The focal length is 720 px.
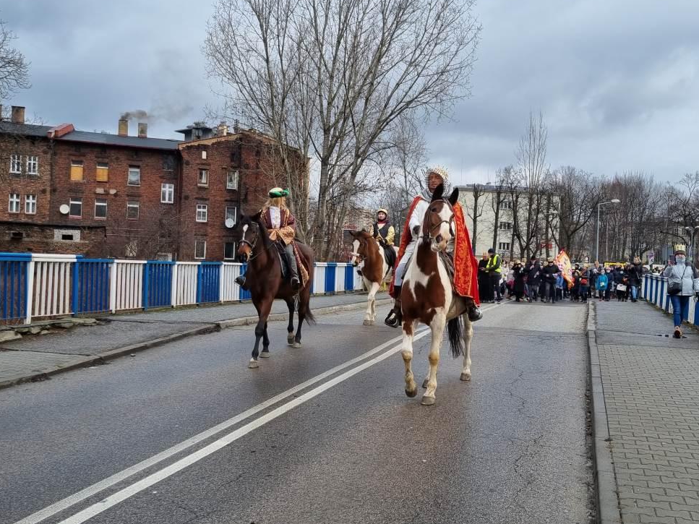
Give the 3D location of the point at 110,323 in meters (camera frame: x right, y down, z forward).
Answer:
(-4.47, 1.15, 13.85)

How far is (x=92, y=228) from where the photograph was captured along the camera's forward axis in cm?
4648

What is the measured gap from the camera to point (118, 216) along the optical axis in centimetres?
6465

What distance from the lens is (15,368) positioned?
9.23 m

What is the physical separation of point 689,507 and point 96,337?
989 cm

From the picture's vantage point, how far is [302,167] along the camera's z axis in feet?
114

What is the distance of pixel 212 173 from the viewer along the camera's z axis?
65.0 meters

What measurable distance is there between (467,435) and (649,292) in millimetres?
26348

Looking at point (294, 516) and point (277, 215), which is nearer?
point (294, 516)

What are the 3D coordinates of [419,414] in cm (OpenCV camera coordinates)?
(70, 151, 711)

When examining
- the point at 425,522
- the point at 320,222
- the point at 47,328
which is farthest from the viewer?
the point at 320,222

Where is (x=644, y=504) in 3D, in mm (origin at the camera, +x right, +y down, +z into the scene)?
(1896, 1558, 4510)

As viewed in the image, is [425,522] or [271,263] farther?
[271,263]

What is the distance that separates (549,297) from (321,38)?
1553 cm

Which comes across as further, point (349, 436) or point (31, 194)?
point (31, 194)

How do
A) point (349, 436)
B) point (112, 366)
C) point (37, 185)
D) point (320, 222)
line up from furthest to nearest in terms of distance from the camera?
point (37, 185) → point (320, 222) → point (112, 366) → point (349, 436)

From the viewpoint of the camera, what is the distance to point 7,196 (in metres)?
61.8

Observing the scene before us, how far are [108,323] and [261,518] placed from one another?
33.6ft

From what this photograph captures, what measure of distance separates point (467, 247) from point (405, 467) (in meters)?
3.65

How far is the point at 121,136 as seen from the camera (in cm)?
7037

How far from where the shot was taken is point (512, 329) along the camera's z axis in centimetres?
1547

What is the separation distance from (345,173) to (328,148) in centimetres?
149

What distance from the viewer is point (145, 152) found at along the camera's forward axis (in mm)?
65386
